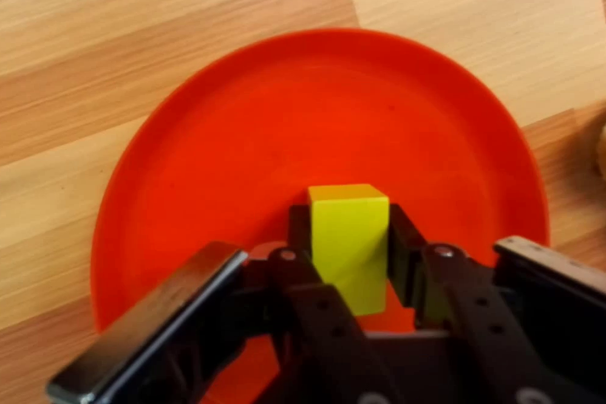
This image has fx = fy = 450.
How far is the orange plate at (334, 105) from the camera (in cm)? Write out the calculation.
Physical size ≈ 15.9 cm
Edges: (104, 196), (517, 128)
Size in pixels = √((517 − 104)² + (196 − 128)²) = 419 px
Distance = focal length × physical size ÷ size in pixels = 450 × 15.9 ÷ 419 = 17.1 cm
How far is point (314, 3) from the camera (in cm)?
17.4
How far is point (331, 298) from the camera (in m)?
0.100
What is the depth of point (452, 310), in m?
0.098
